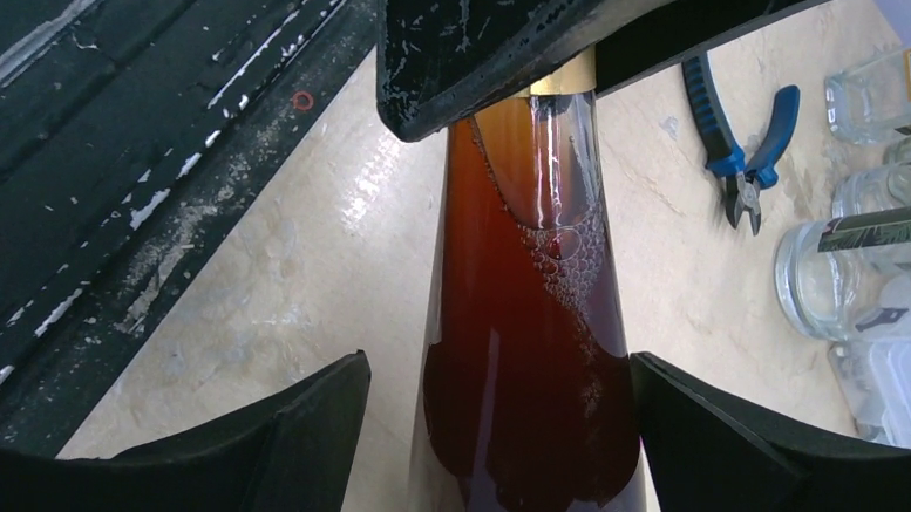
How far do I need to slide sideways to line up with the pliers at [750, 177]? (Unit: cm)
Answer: 18.3 cm right
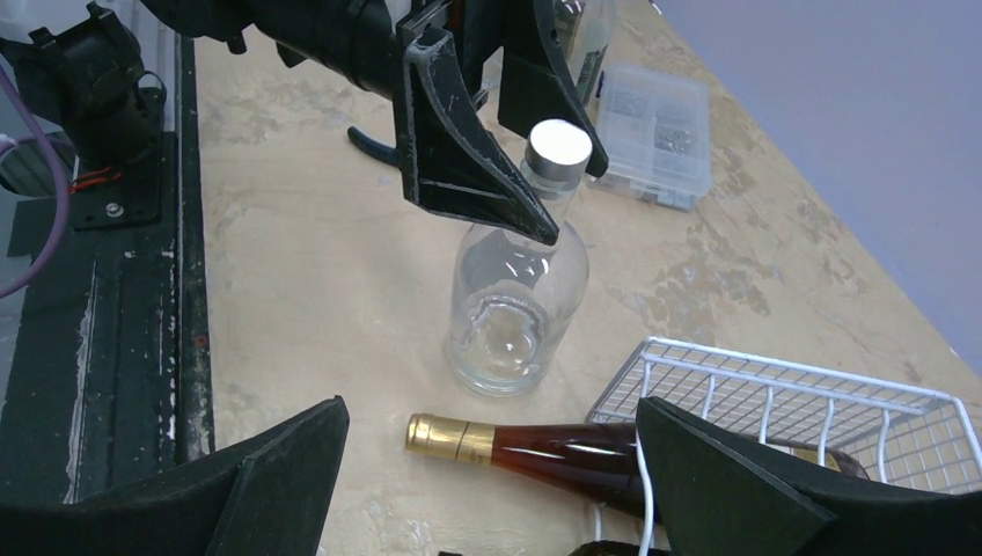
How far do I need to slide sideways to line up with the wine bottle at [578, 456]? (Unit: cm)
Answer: 5.8 cm right
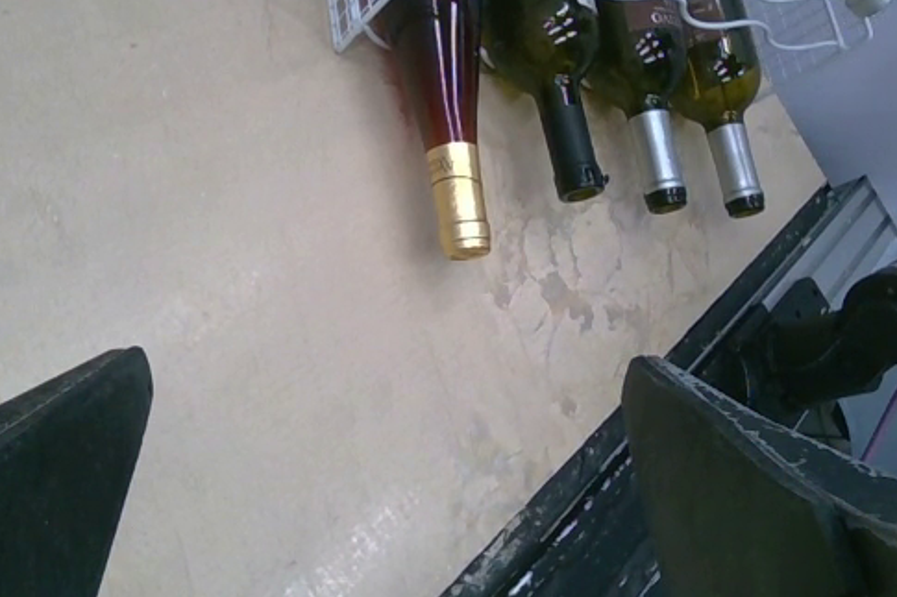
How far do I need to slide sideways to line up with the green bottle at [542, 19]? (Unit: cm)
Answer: 8.2 cm right
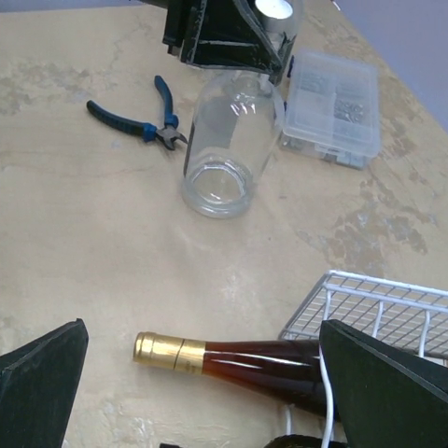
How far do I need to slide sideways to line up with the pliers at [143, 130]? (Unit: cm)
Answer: 8.2 cm left
